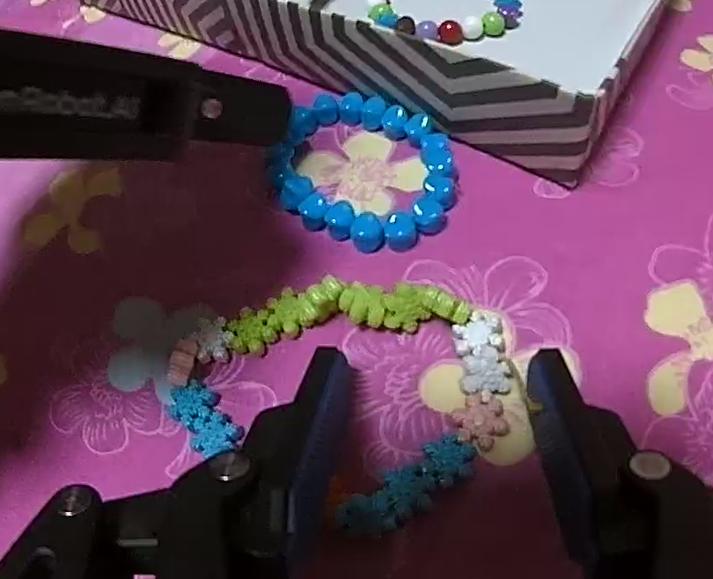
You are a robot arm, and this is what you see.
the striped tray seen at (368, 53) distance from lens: 159 millimeters
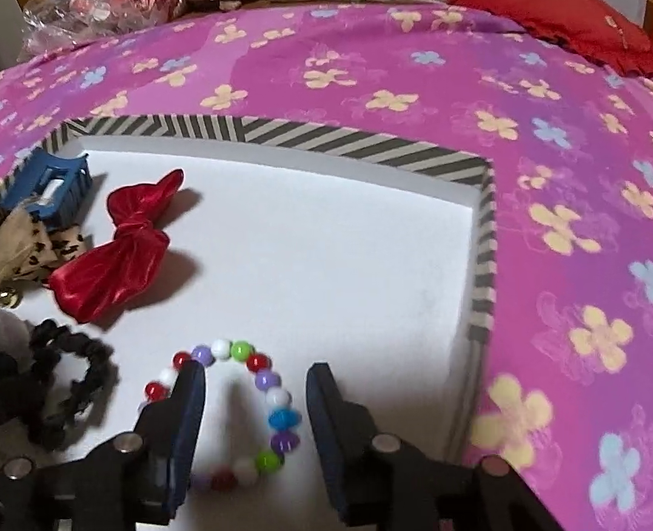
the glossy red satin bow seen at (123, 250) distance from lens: 168 millimeters
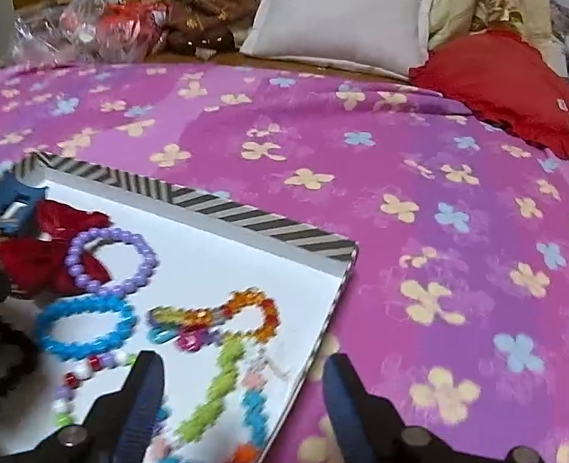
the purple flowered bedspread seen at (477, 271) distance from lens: 282 millimeters
